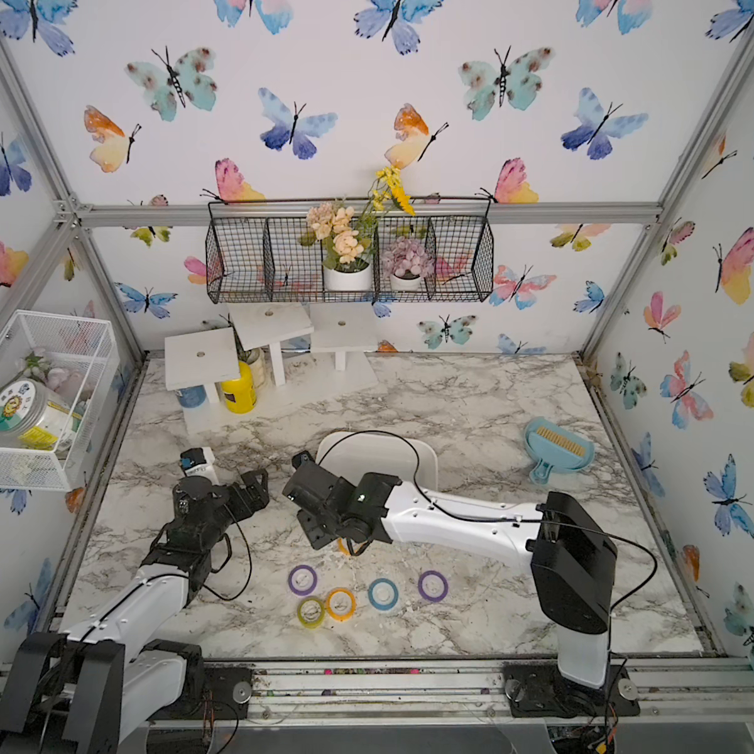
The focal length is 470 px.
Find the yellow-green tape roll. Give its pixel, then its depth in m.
(310, 624), 0.818 m
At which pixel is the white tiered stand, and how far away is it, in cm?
(209, 359), 101.5 cm
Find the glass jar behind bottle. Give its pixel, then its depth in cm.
(260, 357), 111.1 cm
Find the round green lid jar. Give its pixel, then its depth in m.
(22, 405), 0.643 m
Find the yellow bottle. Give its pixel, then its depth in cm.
(239, 396), 103.9 cm
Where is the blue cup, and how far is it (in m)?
(195, 396), 1.078 m
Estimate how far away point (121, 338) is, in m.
1.191
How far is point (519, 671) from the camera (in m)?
0.769
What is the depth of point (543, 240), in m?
1.034
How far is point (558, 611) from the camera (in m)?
0.496
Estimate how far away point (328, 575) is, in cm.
87.9
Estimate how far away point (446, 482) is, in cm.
100.5
